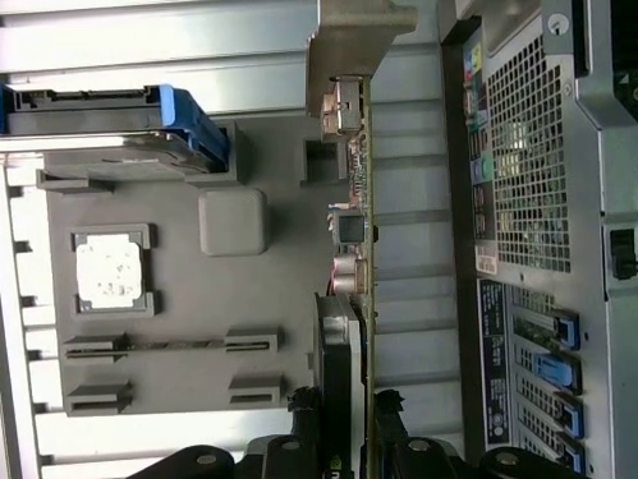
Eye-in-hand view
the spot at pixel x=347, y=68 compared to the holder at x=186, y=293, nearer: The spot at pixel x=347, y=68
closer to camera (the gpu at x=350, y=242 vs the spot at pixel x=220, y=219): The gpu at x=350, y=242
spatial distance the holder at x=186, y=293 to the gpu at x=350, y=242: 23.2 centimeters
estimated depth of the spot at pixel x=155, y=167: 28.5 centimeters
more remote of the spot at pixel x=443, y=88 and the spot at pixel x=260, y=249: The spot at pixel x=443, y=88
